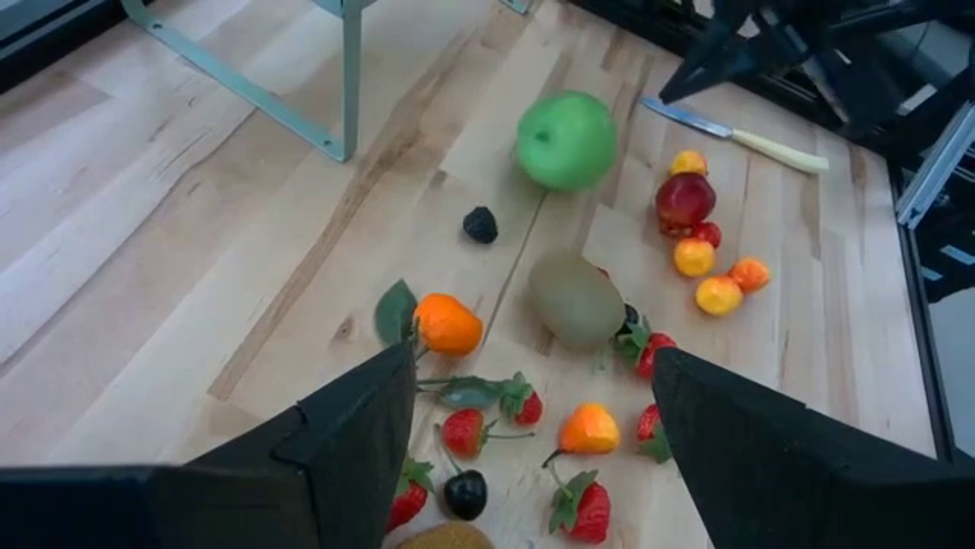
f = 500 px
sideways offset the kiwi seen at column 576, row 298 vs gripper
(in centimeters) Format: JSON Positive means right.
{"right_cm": 4.4}
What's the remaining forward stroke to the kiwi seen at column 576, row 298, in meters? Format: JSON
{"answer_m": 0.199}
